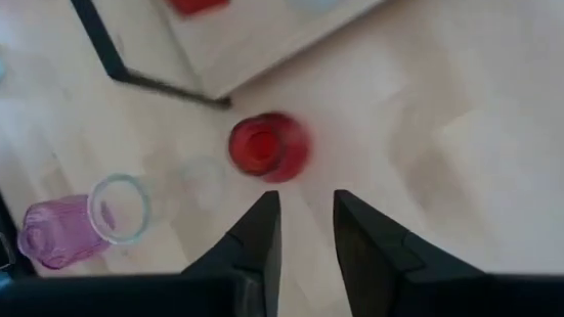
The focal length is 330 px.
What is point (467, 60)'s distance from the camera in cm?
30.4

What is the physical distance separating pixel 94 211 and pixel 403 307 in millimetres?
219

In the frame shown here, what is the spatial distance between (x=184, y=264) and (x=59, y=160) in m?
0.191

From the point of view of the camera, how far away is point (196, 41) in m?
0.300

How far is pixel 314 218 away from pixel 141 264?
200 millimetres

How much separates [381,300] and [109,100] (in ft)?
1.227

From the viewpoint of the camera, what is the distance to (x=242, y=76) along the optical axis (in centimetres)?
29.4

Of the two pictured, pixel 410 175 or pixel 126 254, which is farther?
pixel 126 254

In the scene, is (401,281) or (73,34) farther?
(73,34)

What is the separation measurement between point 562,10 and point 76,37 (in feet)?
1.581

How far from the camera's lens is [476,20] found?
0.302 meters

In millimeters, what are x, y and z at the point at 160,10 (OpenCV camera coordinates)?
(-114, -138, 304)

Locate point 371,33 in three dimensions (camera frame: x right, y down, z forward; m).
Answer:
(0.085, -0.119, 0.316)

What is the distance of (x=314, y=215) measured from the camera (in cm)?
33.3

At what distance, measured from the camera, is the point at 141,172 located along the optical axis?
36.1 cm

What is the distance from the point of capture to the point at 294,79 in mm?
330

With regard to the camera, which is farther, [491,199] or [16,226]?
[16,226]

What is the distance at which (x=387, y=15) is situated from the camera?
12.34 inches

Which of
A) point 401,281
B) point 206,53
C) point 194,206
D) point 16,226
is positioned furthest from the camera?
point 16,226

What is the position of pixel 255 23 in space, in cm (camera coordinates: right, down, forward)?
(-2.4, -12.0, 29.1)

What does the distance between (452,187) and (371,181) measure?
2.89 inches

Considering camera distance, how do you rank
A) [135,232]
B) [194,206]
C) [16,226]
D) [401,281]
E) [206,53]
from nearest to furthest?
[401,281]
[135,232]
[206,53]
[194,206]
[16,226]

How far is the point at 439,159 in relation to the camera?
0.312m
